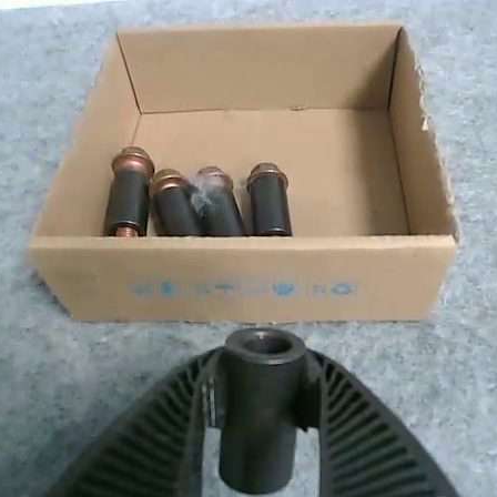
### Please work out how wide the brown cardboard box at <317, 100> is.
Maybe 0.153 m.

